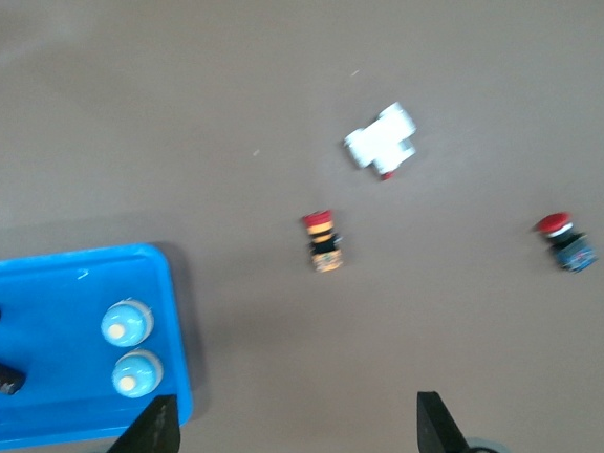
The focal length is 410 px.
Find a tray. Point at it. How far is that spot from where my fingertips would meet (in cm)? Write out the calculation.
Where the fingertips would meet: at (297, 401), depth ≈ 16.4 cm
Tray: at (52, 299), depth ≈ 56.6 cm
Ahead = object depth - fingertip depth = 56.6 - 16.4 = 40.2 cm
Right of the fingertips ≈ -37.1 cm
Down from the fingertips ≈ 0.5 cm
Straight-line distance = √(ahead² + right² + down²) = √(40.2² + (-37.1)² + 0.5²) = 54.7 cm
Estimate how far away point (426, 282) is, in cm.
56.7
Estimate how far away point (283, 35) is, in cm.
52.5
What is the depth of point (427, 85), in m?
0.533
